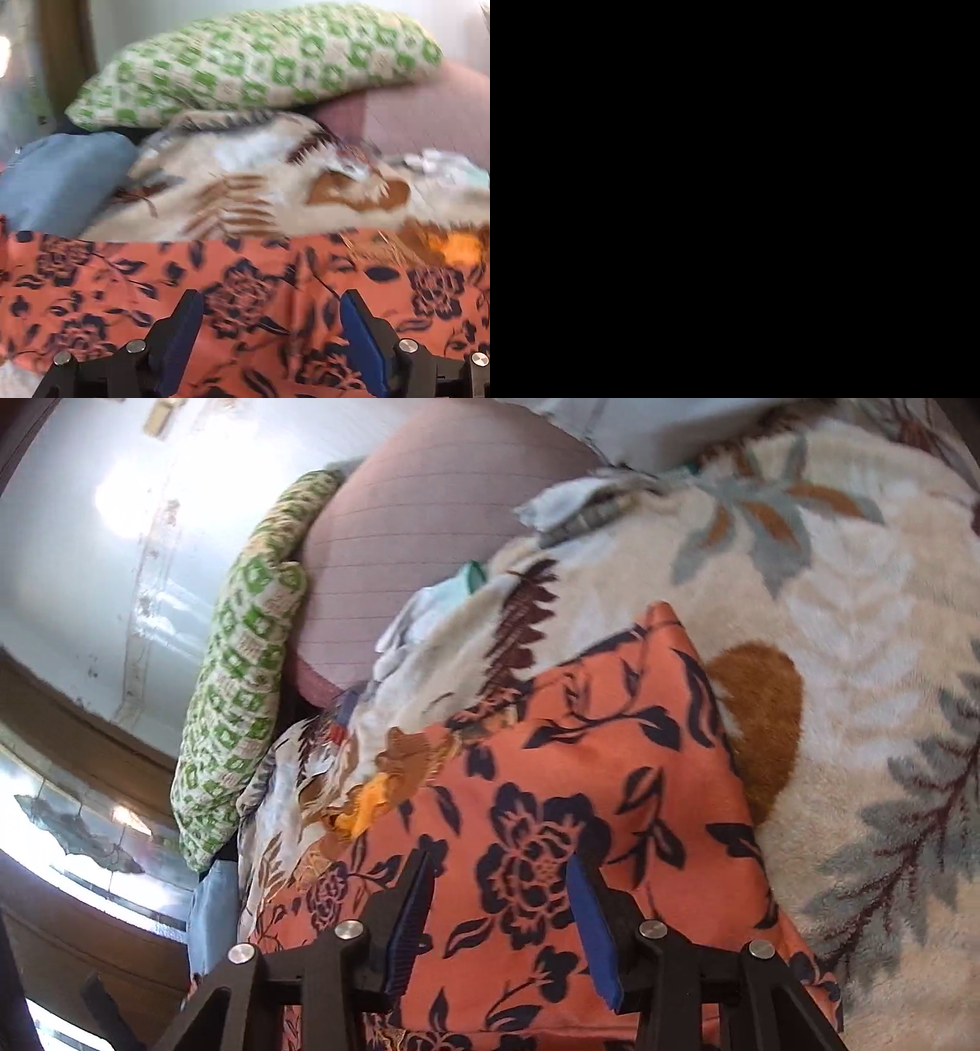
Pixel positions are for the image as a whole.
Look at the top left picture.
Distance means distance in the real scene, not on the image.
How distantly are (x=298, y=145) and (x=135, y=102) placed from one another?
286mm

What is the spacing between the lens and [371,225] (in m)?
0.290

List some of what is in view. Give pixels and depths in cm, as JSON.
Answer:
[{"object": "leaf-print fleece blanket", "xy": [236, 189], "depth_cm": 34.5}]

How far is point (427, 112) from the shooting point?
376 mm

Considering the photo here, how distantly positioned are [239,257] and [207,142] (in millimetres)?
255

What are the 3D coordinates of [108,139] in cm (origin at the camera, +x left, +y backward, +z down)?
(22.4, -38.5, -10.1)

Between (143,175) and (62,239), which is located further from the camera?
(143,175)

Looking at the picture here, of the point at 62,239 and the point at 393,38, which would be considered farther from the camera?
the point at 393,38

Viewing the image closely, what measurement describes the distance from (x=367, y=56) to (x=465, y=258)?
31.6 cm

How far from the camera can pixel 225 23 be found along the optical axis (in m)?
0.411

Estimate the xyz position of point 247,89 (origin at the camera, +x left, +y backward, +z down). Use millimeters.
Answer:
(-1, -389, -172)

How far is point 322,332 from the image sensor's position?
18.1 cm

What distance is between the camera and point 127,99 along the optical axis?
0.400 meters

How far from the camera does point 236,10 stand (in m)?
0.666

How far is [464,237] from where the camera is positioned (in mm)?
238

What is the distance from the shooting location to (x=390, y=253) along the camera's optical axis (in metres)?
0.235

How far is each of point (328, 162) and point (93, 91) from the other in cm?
43.6

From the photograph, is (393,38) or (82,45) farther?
(82,45)
